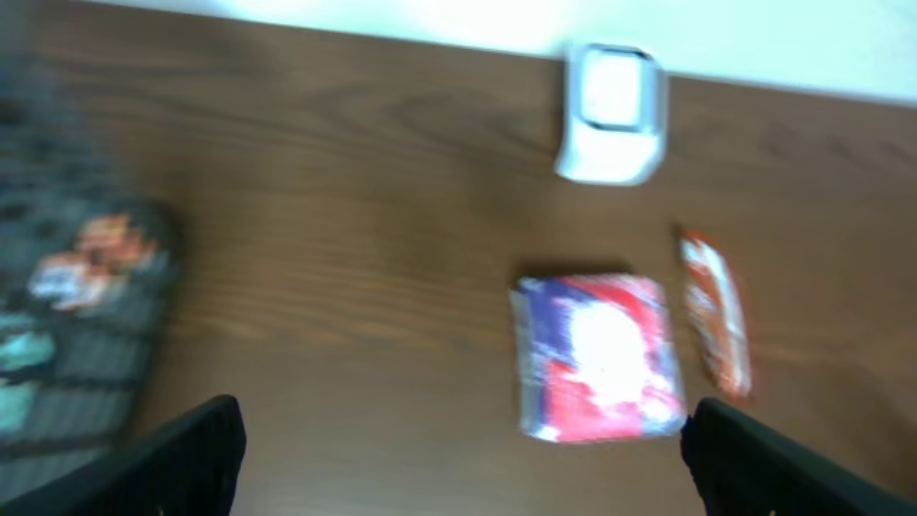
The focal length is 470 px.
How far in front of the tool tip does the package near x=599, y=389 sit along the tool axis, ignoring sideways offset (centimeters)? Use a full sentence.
Moving straight along its axis, the tool tip reaches the level of the package near x=599, y=389 after 22 cm.
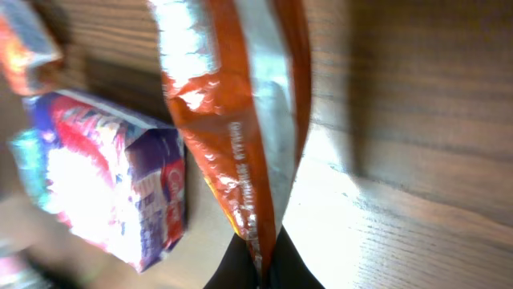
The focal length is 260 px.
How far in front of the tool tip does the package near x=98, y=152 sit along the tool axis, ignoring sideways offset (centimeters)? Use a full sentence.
Moving straight along its axis, the tool tip reaches the level of the package near x=98, y=152 after 9 cm.
